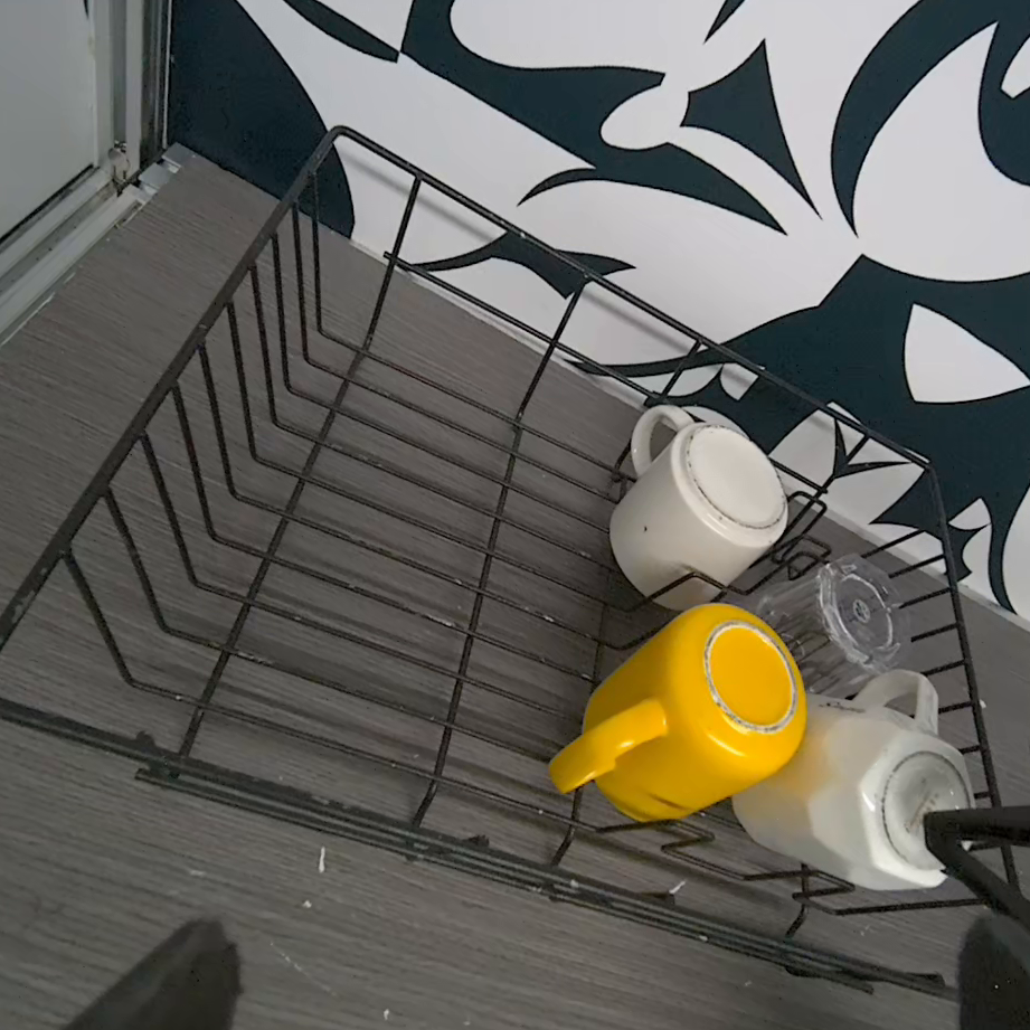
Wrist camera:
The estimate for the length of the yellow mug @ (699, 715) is 11 centimeters.
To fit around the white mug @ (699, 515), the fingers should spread 9 centimeters.
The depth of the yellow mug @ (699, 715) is 32 centimeters.
